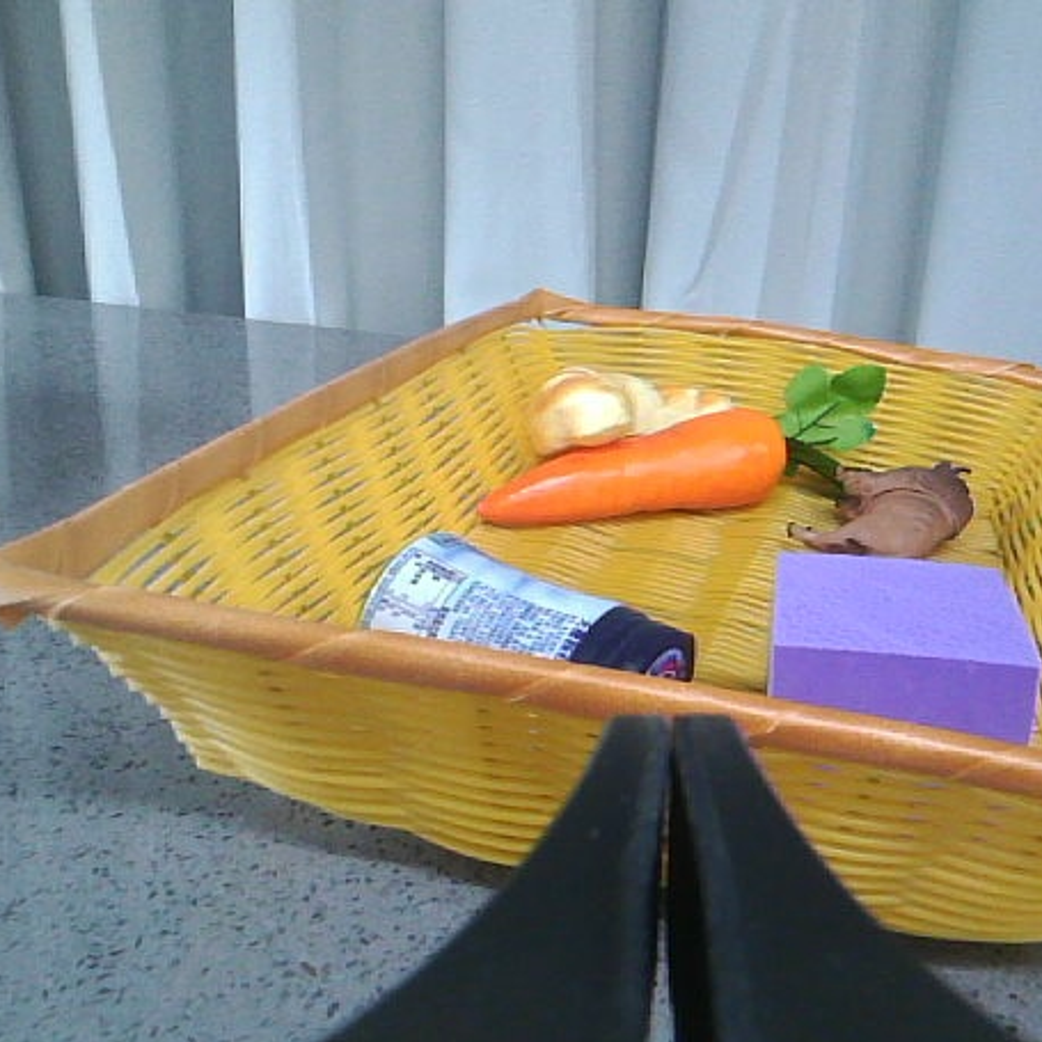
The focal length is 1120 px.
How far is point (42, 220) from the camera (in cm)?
76.8
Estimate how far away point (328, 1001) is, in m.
0.246
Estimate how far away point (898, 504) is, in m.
0.455
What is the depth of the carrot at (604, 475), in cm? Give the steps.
Actual span: about 13.1 cm
Endpoints: (490, 492), (787, 450)
Span in the image = sqrt((787 - 490)^2 + (492 - 450)^2) = 300 px
Distance = focal length * actual span / span in the image = 1120 * 13.1 / 300 = 48.9 cm
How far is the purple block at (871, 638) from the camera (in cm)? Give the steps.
Actual span: about 6.1 cm
Endpoints: (774, 626), (1040, 660)
Span in the image = sqrt((1040 - 774)^2 + (660 - 626)^2) = 268 px
Distance = focal length * actual span / span in the image = 1120 * 6.1 / 268 = 25.5 cm
